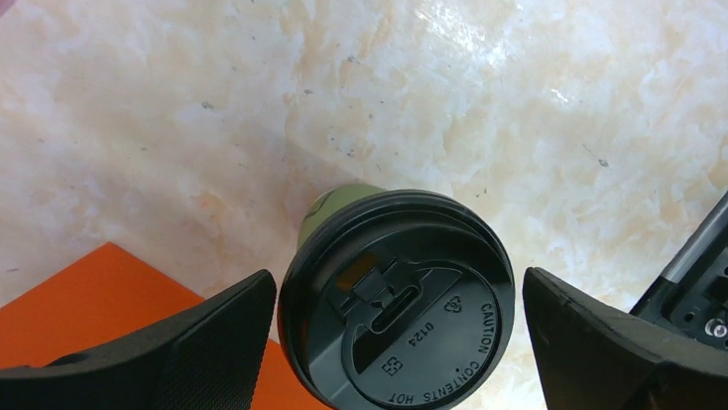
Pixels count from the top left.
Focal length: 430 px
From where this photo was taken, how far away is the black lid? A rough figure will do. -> 0.14 meters
